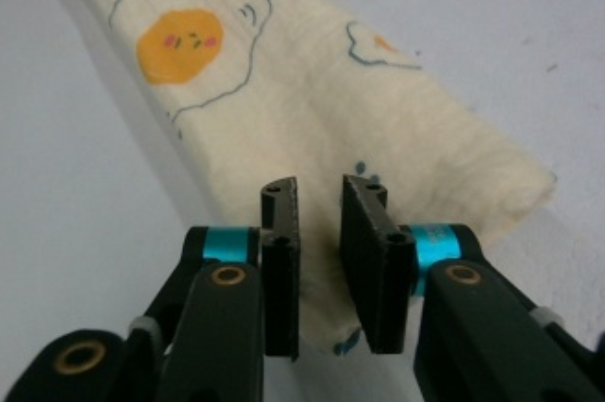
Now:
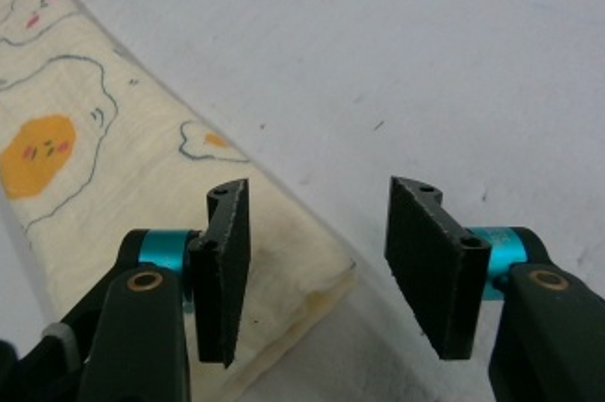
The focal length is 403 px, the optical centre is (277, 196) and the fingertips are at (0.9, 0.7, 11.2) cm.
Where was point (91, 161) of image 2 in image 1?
[246, 61]
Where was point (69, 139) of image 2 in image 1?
[216, 35]
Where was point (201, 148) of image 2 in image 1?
[372, 52]
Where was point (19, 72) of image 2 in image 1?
out of view
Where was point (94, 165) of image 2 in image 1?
[251, 65]
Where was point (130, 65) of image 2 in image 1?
out of view
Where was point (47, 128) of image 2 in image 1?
[189, 20]
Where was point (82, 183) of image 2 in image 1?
[238, 82]
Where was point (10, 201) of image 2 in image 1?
[152, 86]
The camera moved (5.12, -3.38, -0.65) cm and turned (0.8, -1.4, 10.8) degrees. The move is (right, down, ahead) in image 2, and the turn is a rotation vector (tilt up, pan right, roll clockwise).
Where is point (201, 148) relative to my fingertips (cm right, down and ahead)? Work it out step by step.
Same point in image 1: (372, 52)
Lens distortion: small
Without the rotation = (372, 52) rotated by (-0.8, 1.4, -10.8) degrees = (354, 41)
Disparity in x = 354 - 201 = 153 px
Pixels from centre = 354 - 277 = 77 px
Depth = (focal length * move right - pixels from centre * move ahead) / disparity = (403 * 5.12 - 77 * (-0.65)) / 153 = (2063.36 - (-50.05)) / 153 = 2113.41 / 153 = 13.8 cm
Right of the camera = (x - centre x) * depth / focal length = (201 - 277) * 13.8 / 403 = -2.6 cm
Down from the camera = (y - centre y) * depth / focal length = (148 - 196) * 13.8 / 403 = -1.6 cm
Offset = (right, down, depth) - fingertips = (-2.6, -1.6, 13.8) - (0.9, 0.7, 11.2) = (-3.5, -2.3, 2.6) cm
If I closed now, would that point be between the fingertips? no
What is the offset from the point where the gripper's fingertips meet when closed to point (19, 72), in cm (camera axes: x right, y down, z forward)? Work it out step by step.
Same point in image 1: out of view, so can't triangulate
Estimated depth ≈ 20.7 cm
Right of the camera ≈ -13.4 cm
Down from the camera ≈ -6.5 cm
Offset = (right, down, depth) - fingertips = (-13.4, -6.5, 20.7) - (0.9, 0.7, 11.2) = (-14.3, -7.2, 9.5) cm
If I closed now, would that point be between the fingertips? no
